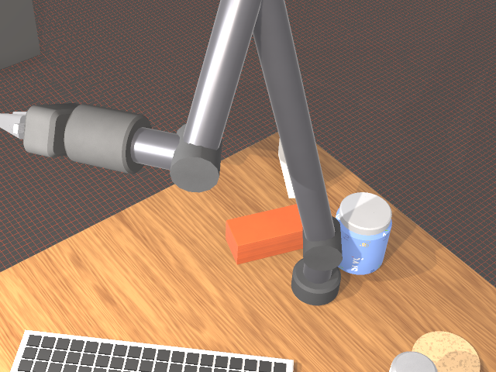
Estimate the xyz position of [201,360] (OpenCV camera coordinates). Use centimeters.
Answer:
(-6.1, 22.6, 104.3)

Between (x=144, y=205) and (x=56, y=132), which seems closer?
(x=56, y=132)

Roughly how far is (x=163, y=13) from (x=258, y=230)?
1851 mm

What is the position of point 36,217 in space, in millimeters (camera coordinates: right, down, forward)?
(-562, 84, 2146)

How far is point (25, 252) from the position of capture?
2.059m

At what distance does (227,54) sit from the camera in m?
0.809

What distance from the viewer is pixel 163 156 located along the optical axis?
33.86 inches

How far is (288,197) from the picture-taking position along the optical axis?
1286mm

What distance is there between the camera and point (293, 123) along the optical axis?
918 millimetres

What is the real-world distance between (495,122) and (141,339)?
1.748m

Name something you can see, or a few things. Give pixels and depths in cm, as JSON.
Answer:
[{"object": "box", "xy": [264, 234], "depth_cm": 116.9}]

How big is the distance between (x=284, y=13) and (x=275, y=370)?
46.4 centimetres

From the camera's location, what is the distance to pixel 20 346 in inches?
41.31

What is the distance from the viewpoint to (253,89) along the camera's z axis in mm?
2579

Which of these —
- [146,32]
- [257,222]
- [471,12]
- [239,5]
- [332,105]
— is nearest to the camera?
[239,5]

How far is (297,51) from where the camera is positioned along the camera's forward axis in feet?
8.985

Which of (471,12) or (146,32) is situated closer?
(146,32)

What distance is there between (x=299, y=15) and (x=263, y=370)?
2.050 m
